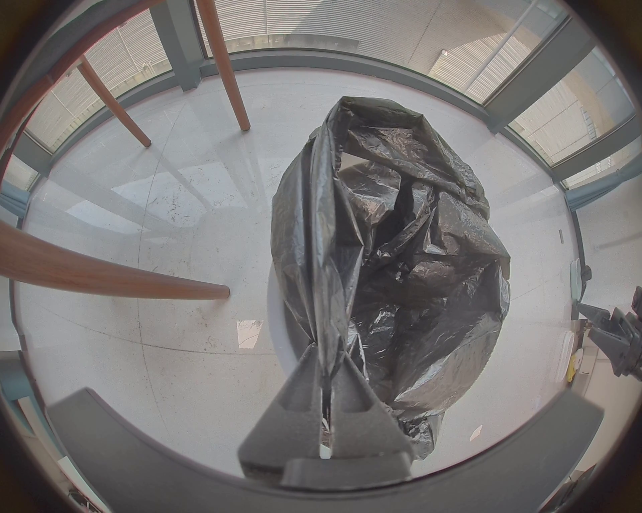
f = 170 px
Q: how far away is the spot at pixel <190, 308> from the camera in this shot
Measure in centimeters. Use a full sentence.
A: The distance from the camera to the spot at pixel <190, 308> is 29.3 cm.
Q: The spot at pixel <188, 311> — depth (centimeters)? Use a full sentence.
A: The spot at pixel <188, 311> appears at a camera distance of 29.2 cm.
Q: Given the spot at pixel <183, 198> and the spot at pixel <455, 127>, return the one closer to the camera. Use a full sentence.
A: In the depth comparison of the spot at pixel <183, 198> and the spot at pixel <455, 127>, the closer one is the spot at pixel <183, 198>.
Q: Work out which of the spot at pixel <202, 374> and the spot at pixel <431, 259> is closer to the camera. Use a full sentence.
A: Comparing how far the spot at pixel <202, 374> and the spot at pixel <431, 259> are from the camera, the nearer is the spot at pixel <431, 259>.
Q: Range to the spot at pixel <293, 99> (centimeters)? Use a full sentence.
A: The depth at the spot at pixel <293, 99> is 37.7 cm.
